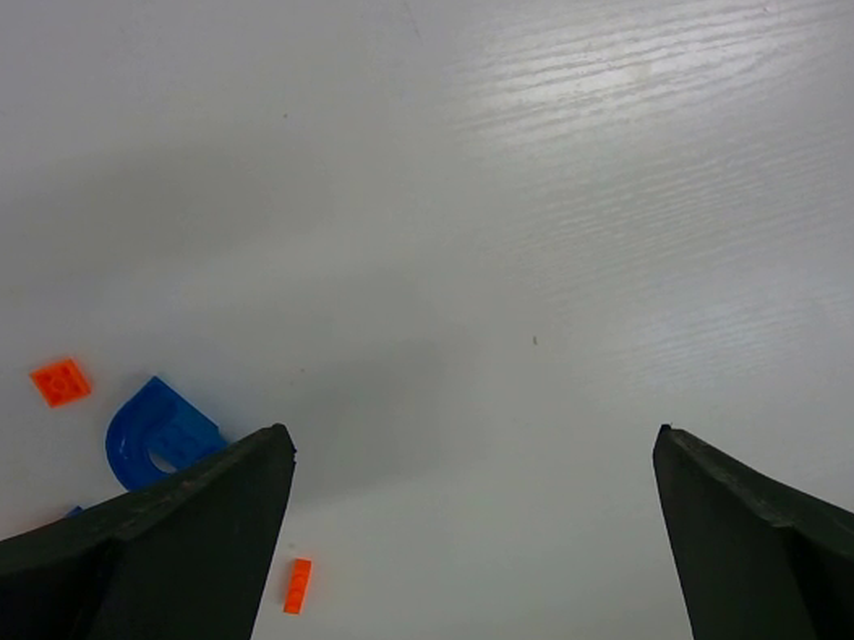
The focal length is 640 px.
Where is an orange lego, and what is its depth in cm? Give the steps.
Pixel: (62, 383)
Edges: (42, 393), (81, 373)
Apparent size = √((81 - 42)² + (393 - 373)²) = 44 px
Real size ≈ 1.8 cm
Distance from the camera = focal length · real size / apparent size = 640 · 1.8 / 44 = 26.2 cm
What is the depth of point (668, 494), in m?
0.14
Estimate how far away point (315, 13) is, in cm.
22.5
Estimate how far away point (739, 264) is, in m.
0.28
